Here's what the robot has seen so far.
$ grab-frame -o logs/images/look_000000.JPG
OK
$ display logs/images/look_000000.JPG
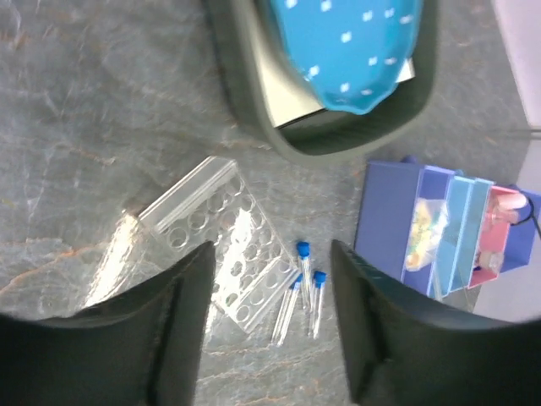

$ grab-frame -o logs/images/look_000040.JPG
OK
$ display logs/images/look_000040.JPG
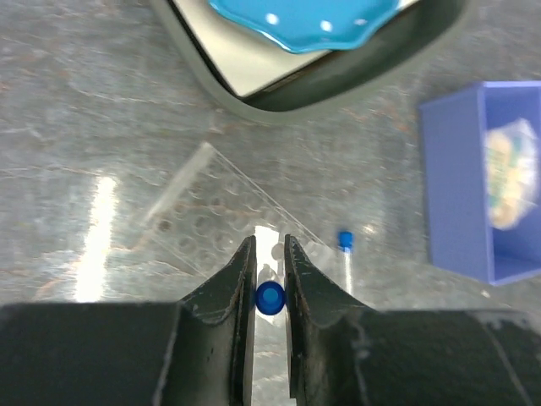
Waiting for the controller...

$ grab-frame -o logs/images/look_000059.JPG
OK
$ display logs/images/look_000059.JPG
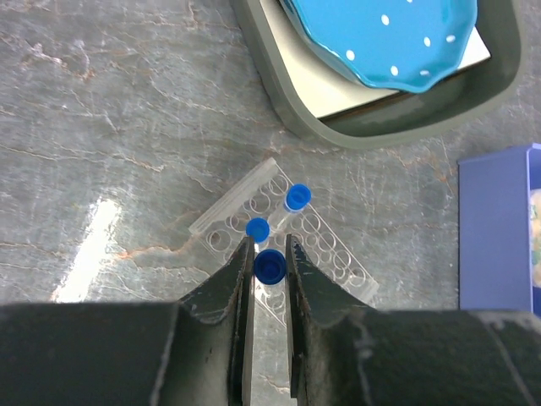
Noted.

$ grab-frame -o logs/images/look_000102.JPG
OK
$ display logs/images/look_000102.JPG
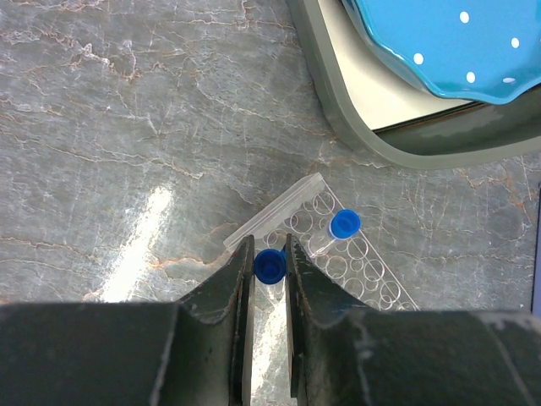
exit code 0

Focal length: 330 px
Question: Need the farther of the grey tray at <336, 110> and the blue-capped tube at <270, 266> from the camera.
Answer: The grey tray

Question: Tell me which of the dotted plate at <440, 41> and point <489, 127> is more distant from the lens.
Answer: Point <489, 127>

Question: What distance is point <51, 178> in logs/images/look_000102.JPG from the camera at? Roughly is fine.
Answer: 8 in

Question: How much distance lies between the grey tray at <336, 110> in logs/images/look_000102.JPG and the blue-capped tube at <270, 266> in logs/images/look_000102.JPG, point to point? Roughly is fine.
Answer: 4 in

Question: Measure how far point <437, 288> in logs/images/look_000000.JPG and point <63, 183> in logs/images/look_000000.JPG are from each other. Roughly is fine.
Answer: 17 in

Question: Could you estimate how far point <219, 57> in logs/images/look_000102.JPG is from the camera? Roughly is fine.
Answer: 9 in

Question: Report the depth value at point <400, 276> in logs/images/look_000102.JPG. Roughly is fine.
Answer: 10 in

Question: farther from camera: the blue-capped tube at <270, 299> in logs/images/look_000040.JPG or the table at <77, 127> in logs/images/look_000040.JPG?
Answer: The table

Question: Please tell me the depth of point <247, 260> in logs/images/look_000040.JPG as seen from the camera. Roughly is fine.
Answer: 4 in

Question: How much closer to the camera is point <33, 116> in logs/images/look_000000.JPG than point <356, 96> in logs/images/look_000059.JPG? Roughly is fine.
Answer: 3 in

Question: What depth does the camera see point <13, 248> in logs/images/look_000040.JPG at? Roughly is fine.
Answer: 9 in

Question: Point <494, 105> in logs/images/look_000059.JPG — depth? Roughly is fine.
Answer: 11 in

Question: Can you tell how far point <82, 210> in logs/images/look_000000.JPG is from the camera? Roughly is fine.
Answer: 9 in

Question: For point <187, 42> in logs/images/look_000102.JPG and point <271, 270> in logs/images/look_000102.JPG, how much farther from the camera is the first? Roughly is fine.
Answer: 4 in

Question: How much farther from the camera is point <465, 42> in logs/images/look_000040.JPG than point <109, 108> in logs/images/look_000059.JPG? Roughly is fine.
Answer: 4 in

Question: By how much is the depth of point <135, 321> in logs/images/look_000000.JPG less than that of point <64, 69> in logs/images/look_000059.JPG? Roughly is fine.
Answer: 6 in

